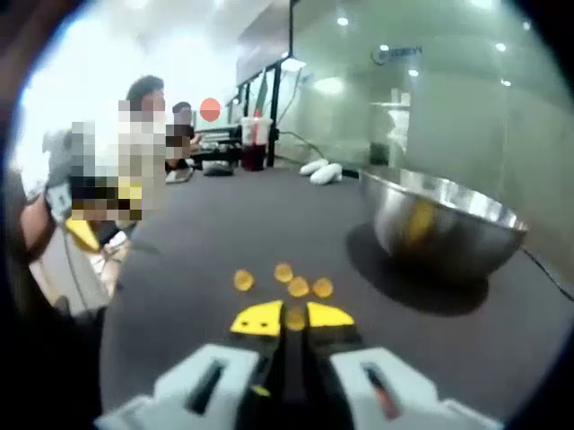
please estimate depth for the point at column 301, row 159 roughly 1.173m
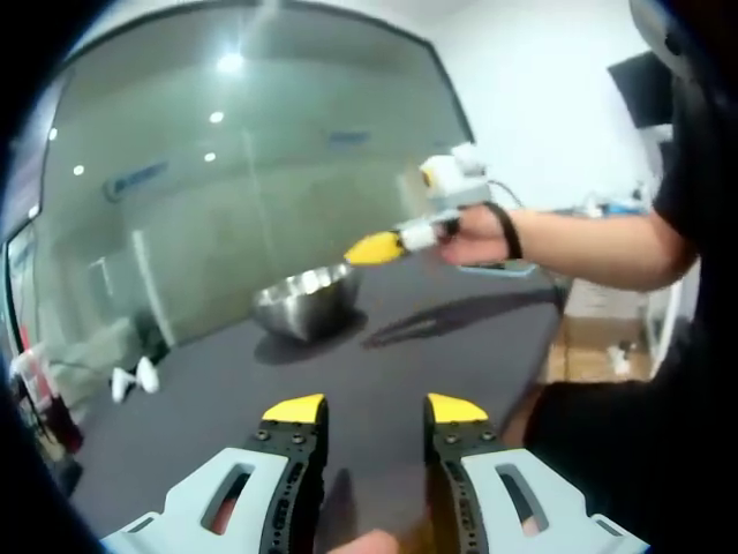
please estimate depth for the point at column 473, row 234 roughly 0.278m
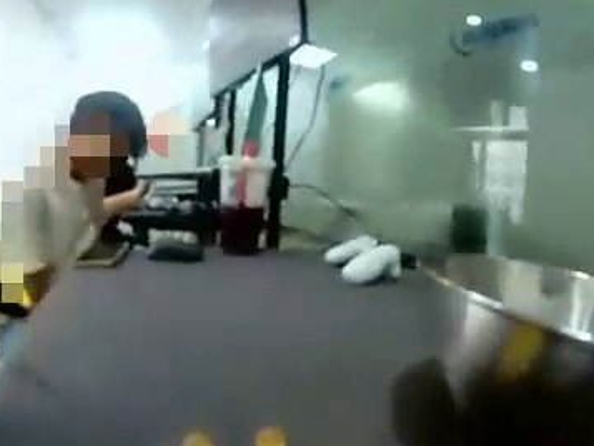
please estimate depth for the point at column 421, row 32 roughly 0.794m
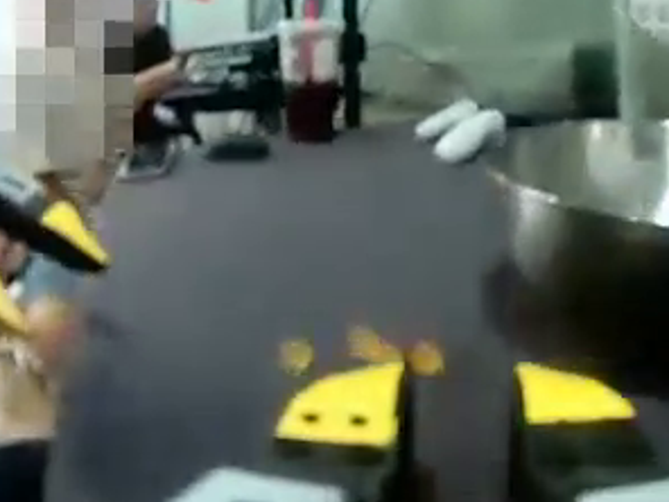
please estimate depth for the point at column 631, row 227 roughly 0.132m
